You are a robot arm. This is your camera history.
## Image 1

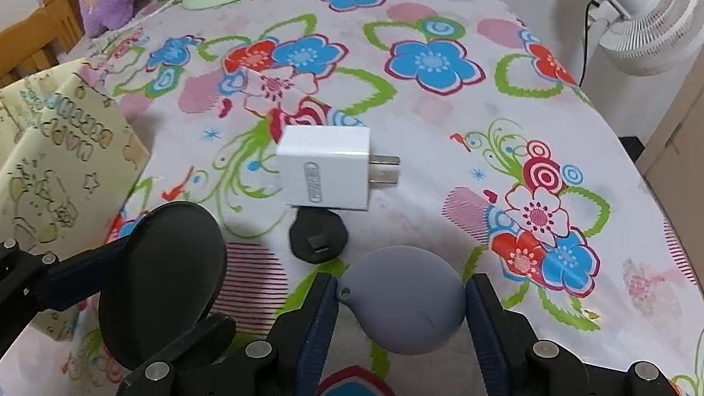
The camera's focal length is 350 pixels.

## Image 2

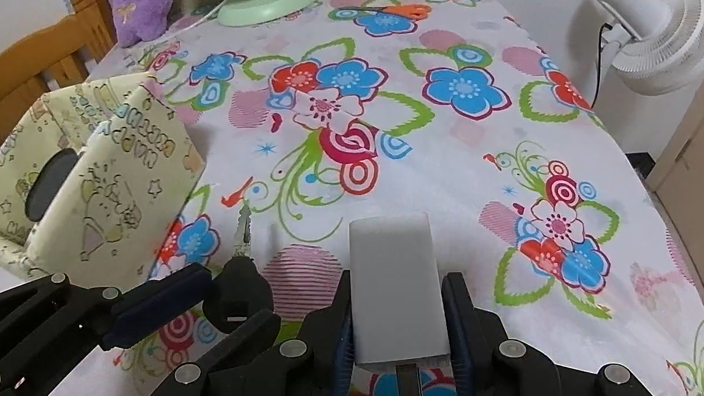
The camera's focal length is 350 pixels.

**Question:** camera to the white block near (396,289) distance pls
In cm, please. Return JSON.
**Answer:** {"result_cm": 9.3}

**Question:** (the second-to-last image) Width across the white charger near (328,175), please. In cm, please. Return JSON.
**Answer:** {"result_cm": 4.3}

